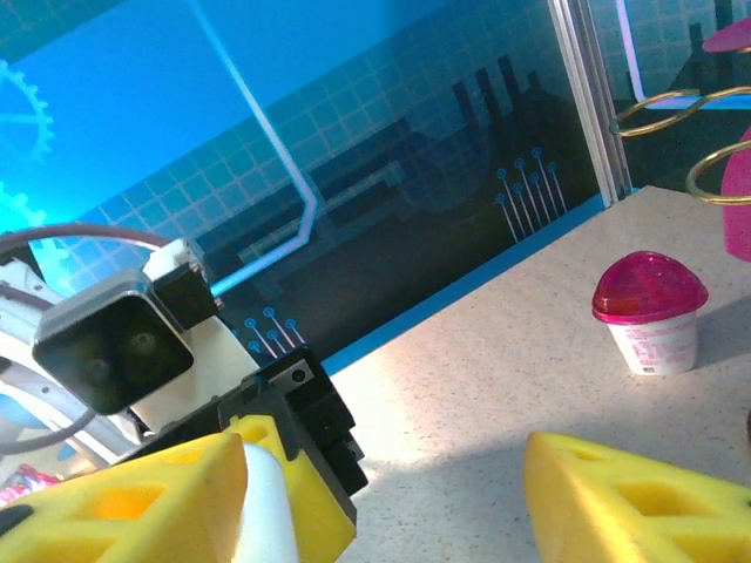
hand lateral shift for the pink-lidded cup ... Right: 25.7 centimetres.
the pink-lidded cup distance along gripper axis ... 31.9 centimetres.
